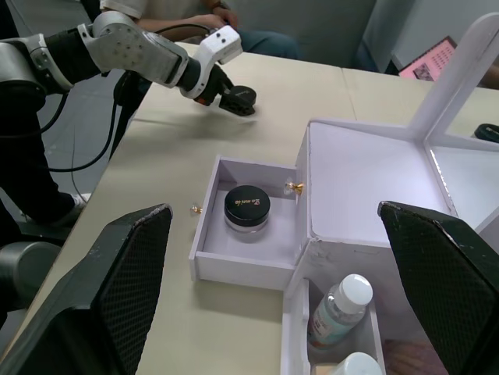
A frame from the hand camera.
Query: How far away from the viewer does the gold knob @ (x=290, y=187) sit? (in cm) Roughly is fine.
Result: Maybe 30 cm.
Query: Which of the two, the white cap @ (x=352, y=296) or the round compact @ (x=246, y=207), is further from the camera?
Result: Farther: the round compact
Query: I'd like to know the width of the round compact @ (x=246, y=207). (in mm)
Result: Just about 49 mm.
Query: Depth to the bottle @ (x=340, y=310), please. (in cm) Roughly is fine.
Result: 22 cm from the camera.
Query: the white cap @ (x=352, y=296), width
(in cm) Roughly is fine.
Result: It's about 3 cm across.
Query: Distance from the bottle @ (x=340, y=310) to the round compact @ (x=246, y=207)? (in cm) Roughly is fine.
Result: I'd say 15 cm.
